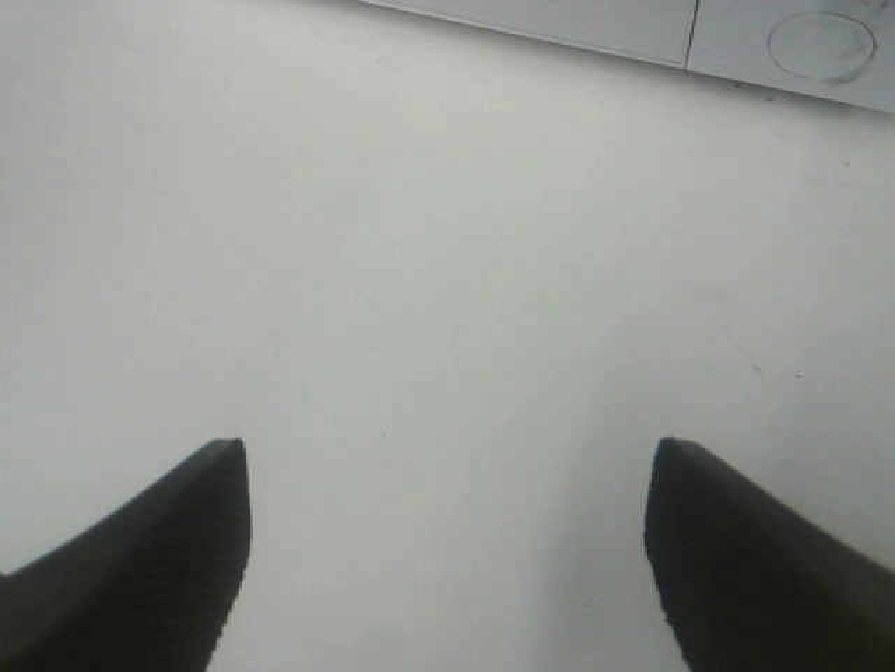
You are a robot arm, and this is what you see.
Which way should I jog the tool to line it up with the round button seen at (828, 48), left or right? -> The round button seen at (828, 48)? right.
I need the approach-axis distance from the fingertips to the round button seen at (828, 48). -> Approximately 0.173 m.
